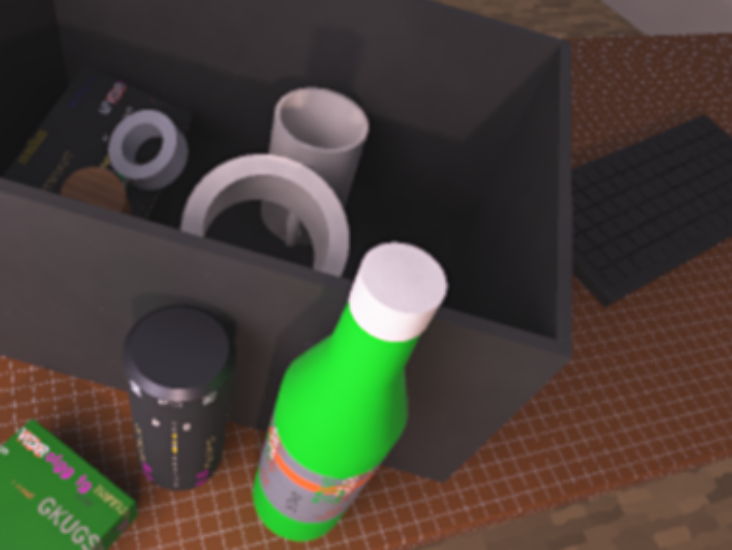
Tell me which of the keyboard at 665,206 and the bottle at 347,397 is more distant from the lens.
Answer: The keyboard.
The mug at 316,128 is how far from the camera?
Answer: Roughly 50.9 cm.
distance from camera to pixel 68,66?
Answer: Roughly 53.2 cm.
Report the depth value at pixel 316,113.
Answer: Roughly 49.8 cm.
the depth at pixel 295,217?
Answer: Roughly 44.5 cm.
